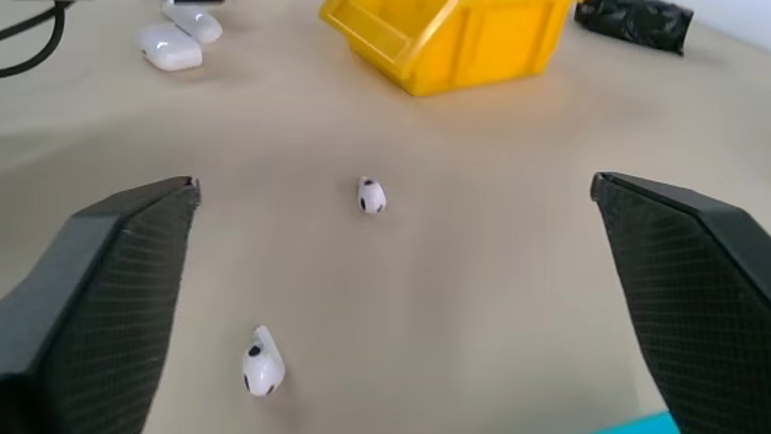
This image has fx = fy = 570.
Prompt: Which one is farther, camera-wise: the lid at pixel (738, 332) or the small white earbud at pixel (264, 366)?
Response: The small white earbud

Prompt: Let me know the length of the small white earbud at pixel (264, 366). Roughly is fine.
Response: 0.03 m

